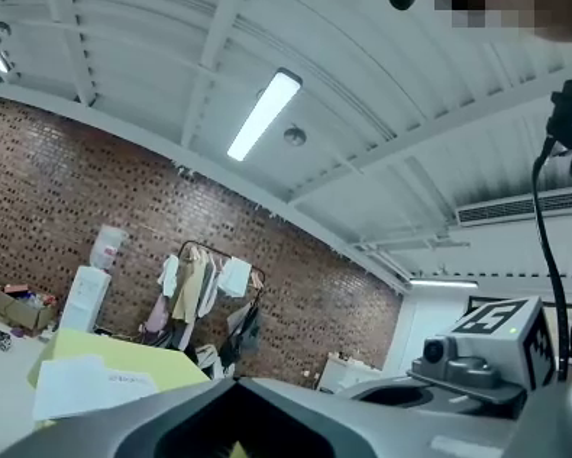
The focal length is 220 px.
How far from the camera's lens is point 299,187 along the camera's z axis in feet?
10.788

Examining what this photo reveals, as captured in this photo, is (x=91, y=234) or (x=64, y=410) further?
(x=91, y=234)

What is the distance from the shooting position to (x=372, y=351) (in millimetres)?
3948

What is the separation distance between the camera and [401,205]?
2.811m

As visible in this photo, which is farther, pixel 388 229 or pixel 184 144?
pixel 388 229

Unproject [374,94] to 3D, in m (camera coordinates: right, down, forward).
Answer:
(0.738, -1.080, 1.701)

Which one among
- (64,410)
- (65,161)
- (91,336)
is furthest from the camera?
(65,161)

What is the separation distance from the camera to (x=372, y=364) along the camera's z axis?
3914 millimetres

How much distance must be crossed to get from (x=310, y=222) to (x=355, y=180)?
101.1 cm

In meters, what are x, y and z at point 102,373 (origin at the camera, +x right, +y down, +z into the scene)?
(-0.493, 0.388, 0.375)

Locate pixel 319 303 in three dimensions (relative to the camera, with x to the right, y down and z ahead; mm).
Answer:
(555, 1151, 3365)

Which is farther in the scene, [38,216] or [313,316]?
[313,316]

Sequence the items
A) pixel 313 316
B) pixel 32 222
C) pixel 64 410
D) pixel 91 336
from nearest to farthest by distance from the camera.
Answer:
pixel 64 410 → pixel 91 336 → pixel 32 222 → pixel 313 316

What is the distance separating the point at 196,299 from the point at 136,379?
1.383 meters

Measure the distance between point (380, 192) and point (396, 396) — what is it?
289.3cm

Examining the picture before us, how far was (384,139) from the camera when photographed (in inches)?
81.82

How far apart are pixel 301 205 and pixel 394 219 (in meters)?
1.354

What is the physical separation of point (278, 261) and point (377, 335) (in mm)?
2729

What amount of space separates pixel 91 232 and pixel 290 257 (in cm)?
263.0

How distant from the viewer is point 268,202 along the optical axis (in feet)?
10.351

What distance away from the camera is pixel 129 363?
1.770 ft

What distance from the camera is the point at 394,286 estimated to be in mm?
4495

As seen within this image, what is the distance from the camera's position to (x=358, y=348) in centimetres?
372.7
